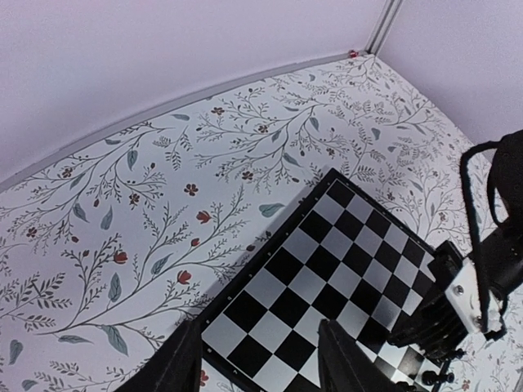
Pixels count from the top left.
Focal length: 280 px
how far forward along the tool axis is the black pawn located at (431, 377) relative to the finger tips
Give it in cm. Just the number.
5.1
Tell me the sideways distance I'd have to cover to line up with the glossy black-and-pale checked board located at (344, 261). Give it in cm. Just the number. Positive means right.
9.5
In this camera frame, is the black pawn located at (431, 377) above or below where the gripper is pointing, i.e. should it move up or down?
down
How far to go forward till I'm level with the glossy black-and-pale checked board? Give it in cm. Just the number.
17.4
The black pawn located at (431, 377) on the left side of the tool?
No
